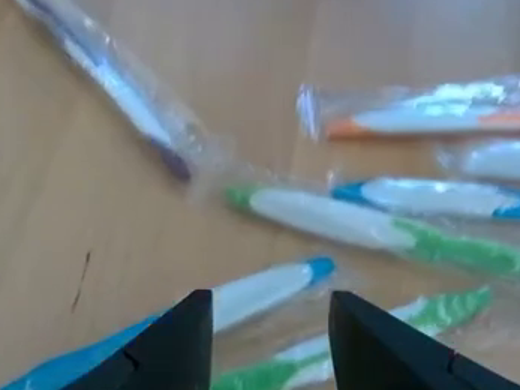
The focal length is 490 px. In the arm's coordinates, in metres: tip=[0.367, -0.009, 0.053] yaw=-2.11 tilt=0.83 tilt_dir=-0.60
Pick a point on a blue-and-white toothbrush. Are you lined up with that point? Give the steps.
Blue-and-white toothbrush: at (251, 296)
Where the gripper would land if lowered straight down: (246, 359)
Gap right in the picture ~ 0.002 m
Gap up in the picture ~ 0.021 m
Picture right, in the arm's axes = (cos(yaw), sin(yaw)) = (cos(-2.11), sin(-2.11)) = (-0.513, -0.858)
Picture up, in the arm's axes = (-sin(yaw), cos(yaw)) = (0.858, -0.513)
Move = gap right * picture right + gap up * picture up = 0.002 * (-0.513, -0.858) + 0.021 * (0.858, -0.513) = (0.017, -0.012) m
New position = tip + move = (0.367, -0.009) + (0.017, -0.012) = (0.384, -0.021) m
Distance to move = sqrt(0.017**2 + (-0.012)**2) = 0.021 m
Lined up (within 0.02 m)? 0.021 >= 0.02, so no
